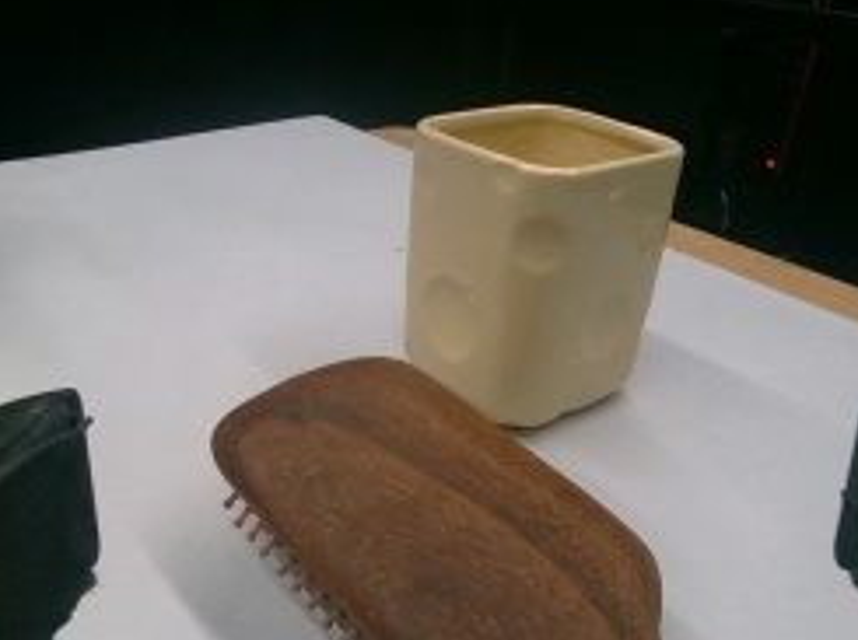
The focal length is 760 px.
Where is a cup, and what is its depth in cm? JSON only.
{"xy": [544, 180], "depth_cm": 24.8}
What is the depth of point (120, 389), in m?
0.322
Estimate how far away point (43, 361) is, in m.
0.340
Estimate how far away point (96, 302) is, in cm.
38.9
